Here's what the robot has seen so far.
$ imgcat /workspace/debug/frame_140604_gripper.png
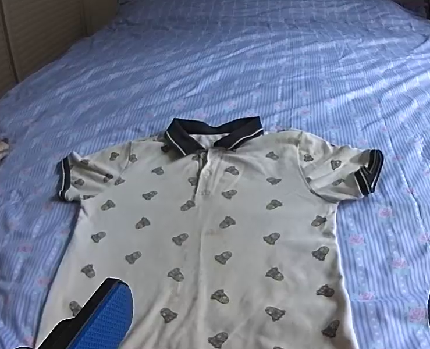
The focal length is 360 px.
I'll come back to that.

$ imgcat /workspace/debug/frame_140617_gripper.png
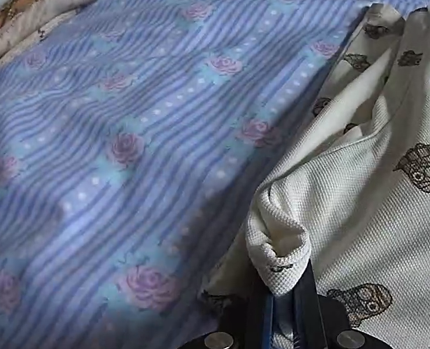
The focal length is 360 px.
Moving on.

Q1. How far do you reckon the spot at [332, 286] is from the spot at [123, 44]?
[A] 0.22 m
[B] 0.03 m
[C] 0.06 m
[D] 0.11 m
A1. [A] 0.22 m

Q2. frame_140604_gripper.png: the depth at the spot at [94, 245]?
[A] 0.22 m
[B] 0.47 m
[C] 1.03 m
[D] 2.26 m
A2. [B] 0.47 m

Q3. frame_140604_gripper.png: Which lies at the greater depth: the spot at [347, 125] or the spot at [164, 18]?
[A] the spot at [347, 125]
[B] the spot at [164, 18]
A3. [B] the spot at [164, 18]

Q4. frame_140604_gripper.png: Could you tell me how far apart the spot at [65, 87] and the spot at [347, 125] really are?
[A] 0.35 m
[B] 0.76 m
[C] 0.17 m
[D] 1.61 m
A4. [B] 0.76 m

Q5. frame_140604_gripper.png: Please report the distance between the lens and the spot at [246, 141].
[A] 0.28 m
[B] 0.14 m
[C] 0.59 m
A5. [C] 0.59 m

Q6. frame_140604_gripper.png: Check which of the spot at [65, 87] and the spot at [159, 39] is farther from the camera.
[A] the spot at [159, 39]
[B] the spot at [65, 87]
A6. [A] the spot at [159, 39]

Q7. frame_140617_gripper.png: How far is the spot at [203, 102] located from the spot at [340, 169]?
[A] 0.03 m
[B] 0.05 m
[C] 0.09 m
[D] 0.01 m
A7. [C] 0.09 m

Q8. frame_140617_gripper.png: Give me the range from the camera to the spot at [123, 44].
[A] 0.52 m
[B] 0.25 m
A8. [B] 0.25 m

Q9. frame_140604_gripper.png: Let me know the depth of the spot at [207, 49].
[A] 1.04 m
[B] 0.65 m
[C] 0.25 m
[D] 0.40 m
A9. [A] 1.04 m

